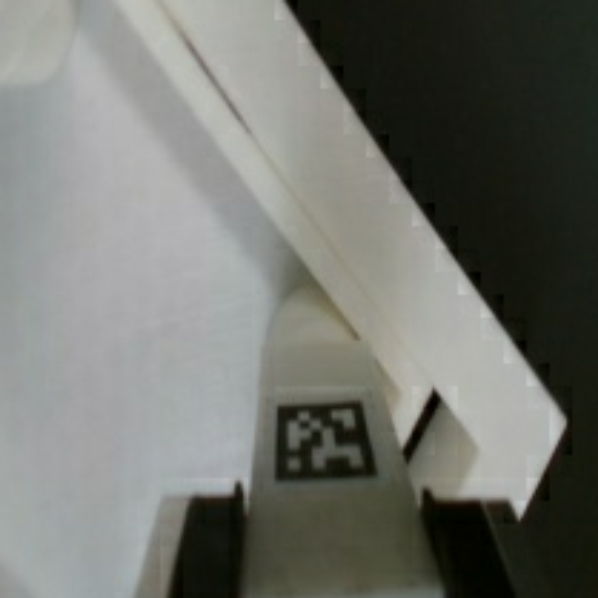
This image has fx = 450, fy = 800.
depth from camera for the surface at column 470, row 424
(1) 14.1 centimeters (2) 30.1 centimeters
(1) 14.1 centimeters
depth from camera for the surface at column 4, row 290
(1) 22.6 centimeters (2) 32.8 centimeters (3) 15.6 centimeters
(3) 15.6 centimeters
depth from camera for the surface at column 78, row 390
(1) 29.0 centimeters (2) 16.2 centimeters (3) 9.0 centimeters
(2) 16.2 centimeters
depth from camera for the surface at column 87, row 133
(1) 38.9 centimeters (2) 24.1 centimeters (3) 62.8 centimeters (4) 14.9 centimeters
(4) 14.9 centimeters
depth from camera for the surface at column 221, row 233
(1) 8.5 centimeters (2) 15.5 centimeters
(2) 15.5 centimeters
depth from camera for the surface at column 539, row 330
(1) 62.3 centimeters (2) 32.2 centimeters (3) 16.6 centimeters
(3) 16.6 centimeters
